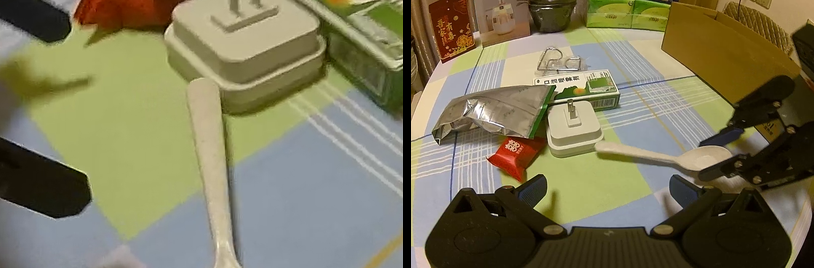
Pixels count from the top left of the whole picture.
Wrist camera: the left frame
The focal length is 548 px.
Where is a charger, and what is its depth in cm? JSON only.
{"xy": [246, 44], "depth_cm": 23.1}
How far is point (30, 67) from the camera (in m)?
0.267
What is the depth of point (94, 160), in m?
0.228
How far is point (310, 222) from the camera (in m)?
0.209
